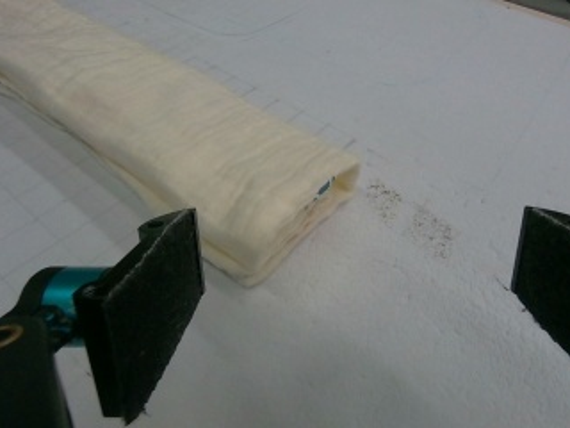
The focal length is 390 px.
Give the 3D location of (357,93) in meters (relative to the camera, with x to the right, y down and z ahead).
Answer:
(0.047, -0.078, 0.249)

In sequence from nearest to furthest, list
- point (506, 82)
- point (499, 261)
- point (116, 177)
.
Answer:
1. point (499, 261)
2. point (116, 177)
3. point (506, 82)

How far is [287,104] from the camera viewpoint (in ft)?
0.790

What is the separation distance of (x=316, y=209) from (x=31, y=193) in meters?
0.135

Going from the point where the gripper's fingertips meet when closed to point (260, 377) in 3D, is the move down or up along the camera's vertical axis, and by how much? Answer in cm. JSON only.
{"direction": "down", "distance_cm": 5.0}

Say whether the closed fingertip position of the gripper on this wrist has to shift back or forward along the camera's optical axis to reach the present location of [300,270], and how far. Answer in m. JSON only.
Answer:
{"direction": "forward", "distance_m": 0.053}

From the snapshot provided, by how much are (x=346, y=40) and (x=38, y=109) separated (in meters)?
0.212

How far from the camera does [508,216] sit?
0.596 ft

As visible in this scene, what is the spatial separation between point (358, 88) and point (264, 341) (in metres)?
0.179

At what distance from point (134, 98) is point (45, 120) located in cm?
5.9

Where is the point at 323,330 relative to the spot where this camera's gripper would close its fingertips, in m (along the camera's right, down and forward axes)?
(-0.003, 0.038, 0.035)

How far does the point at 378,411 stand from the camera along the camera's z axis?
0.128 meters

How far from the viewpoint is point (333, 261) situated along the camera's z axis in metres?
0.166

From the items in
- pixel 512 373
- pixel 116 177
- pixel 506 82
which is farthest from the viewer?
pixel 506 82

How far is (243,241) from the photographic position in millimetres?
153

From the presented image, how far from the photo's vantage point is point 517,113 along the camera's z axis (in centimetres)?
23.7

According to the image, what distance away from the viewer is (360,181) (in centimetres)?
19.7

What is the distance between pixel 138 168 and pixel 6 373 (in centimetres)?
14.1

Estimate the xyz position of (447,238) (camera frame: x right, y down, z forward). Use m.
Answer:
(0.076, 0.011, 0.173)

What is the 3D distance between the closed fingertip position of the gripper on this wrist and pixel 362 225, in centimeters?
7.0

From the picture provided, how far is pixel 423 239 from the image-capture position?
0.173 meters

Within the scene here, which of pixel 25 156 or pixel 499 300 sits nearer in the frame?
pixel 499 300

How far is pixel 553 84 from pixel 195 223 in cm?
28.2

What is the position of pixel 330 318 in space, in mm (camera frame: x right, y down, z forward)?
(18, 40, 150)

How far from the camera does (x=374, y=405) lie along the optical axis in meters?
0.129

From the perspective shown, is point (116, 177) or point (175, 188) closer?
point (175, 188)

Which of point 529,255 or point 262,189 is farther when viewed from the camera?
point 262,189
